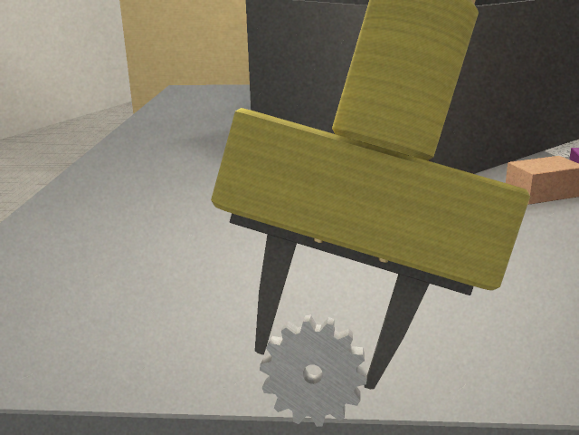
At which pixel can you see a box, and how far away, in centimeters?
(545, 178), 75.1 centimeters

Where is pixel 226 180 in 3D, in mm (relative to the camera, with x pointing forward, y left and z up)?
(318, 32, 19)

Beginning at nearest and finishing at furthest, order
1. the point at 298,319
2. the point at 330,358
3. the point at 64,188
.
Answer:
the point at 330,358 → the point at 298,319 → the point at 64,188

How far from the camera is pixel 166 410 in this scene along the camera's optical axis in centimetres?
43.2

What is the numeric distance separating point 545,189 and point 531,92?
0.195m

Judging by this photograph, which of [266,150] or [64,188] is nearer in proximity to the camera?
[266,150]

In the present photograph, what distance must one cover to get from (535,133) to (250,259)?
1.700 feet

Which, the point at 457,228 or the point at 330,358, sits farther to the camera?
the point at 330,358

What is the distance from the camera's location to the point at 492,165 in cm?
88.3

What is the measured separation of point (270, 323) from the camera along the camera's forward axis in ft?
1.105

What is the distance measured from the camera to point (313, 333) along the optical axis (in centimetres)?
33.0

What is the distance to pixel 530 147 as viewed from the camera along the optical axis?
928 mm

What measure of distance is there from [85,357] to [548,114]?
2.446 feet

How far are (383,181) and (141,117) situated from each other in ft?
3.201

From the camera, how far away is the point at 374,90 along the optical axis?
299 millimetres

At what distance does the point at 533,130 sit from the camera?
3.015 feet

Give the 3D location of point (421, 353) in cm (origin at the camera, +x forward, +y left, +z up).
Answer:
(48.6, -10.2, -10.5)

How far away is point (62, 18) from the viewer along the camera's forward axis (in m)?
3.583
